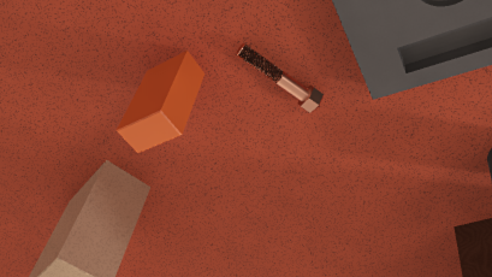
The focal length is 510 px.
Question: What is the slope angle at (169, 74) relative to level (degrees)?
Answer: 90

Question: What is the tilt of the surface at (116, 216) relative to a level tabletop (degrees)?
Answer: 90

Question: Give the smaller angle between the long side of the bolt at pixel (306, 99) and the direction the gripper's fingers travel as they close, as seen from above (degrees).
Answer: 36

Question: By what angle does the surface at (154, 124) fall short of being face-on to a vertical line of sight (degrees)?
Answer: 0

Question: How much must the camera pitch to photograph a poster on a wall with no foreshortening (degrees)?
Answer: 48

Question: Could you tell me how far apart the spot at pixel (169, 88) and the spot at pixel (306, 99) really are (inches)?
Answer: 3.7

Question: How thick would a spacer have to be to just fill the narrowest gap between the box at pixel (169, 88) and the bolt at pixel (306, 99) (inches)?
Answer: 1.3

